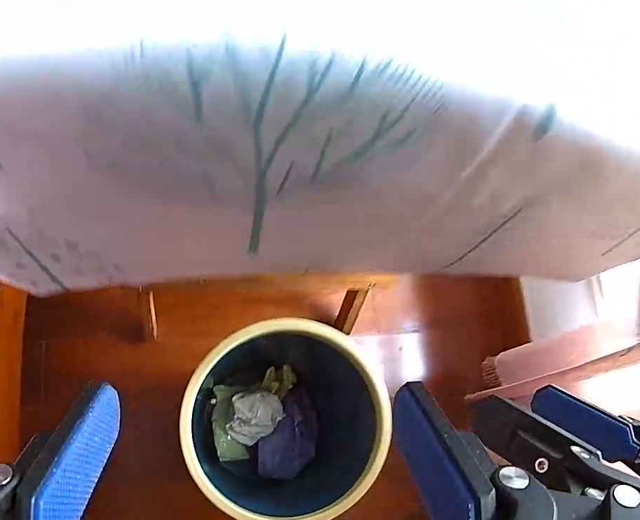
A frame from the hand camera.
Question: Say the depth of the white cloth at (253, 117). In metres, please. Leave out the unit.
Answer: 0.107

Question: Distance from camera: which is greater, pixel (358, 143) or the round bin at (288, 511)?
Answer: round bin at (288, 511)

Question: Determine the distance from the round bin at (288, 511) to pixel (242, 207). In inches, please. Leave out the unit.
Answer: 16.5

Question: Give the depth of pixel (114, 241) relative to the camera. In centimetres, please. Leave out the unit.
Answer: 15.8

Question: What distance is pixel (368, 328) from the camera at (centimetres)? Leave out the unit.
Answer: 78.3

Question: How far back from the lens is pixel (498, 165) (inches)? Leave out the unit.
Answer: 5.5

